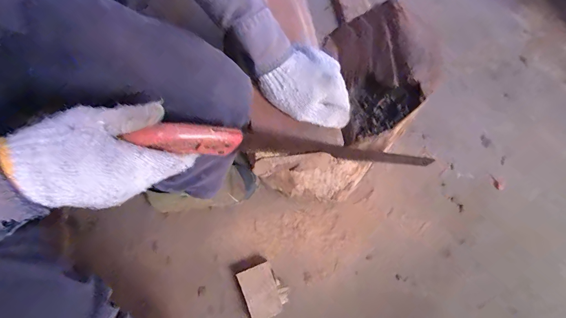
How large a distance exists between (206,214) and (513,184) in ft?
2.706

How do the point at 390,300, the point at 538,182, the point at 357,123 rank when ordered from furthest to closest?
1. the point at 538,182
2. the point at 390,300
3. the point at 357,123

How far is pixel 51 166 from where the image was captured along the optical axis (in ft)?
0.820

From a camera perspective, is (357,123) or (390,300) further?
(390,300)

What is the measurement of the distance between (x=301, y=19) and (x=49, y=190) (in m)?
0.409

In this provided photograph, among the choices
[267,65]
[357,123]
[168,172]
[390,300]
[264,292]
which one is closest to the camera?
[168,172]

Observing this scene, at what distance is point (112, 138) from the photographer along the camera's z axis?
0.895 feet

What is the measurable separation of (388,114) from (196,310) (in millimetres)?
574

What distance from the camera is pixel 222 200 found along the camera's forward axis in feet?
2.436

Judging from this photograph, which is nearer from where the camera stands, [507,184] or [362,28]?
[362,28]

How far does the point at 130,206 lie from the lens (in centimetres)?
73.2

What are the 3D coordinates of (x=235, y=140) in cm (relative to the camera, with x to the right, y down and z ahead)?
(-5.0, -1.9, 32.7)

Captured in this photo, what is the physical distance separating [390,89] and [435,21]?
0.937 meters

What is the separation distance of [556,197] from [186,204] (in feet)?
3.167

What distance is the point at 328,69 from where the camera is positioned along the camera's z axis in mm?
407

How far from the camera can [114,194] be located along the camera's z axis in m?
0.282

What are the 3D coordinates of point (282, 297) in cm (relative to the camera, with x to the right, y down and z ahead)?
(-0.1, 29.7, 66.8)

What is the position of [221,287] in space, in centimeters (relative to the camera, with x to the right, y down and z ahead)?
(-13.9, 29.1, 70.7)

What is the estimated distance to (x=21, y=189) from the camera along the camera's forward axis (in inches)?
9.69

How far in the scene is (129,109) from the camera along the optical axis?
287mm

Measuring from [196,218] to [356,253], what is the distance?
39.8cm

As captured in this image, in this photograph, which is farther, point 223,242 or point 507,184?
point 507,184

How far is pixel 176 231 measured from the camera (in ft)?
2.434
